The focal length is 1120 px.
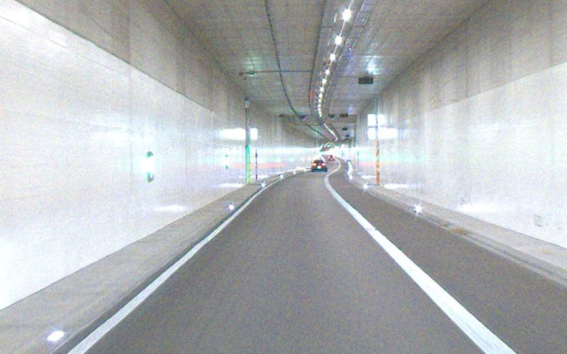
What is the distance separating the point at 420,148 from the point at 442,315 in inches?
1213

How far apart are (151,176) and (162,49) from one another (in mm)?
3822

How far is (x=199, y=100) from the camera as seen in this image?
111ft

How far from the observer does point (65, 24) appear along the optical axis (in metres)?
14.3

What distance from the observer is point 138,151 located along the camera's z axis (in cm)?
2068

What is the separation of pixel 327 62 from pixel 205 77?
7776 mm

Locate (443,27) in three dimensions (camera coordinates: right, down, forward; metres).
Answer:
(4.58, -4.09, 32.02)

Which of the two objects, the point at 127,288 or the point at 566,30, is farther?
the point at 566,30

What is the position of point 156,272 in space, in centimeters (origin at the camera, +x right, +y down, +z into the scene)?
(-165, 118, 1476)

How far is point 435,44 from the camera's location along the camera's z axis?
36286 mm

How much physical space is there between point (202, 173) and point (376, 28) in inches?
281

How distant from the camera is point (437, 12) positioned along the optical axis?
28381 mm

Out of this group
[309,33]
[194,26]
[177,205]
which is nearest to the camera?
[177,205]

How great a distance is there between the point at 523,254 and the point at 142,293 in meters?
7.61

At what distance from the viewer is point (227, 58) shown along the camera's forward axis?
41.0 meters

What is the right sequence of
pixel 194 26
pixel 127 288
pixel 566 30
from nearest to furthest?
pixel 127 288 → pixel 566 30 → pixel 194 26

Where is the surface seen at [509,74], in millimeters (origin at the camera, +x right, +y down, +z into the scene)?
(4863, -2118, 23990)

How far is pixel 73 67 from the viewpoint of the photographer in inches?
581

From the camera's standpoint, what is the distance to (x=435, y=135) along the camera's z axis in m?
37.0

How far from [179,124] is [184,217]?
223 centimetres

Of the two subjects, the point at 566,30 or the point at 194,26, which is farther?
the point at 194,26

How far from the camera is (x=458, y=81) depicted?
31.5 meters
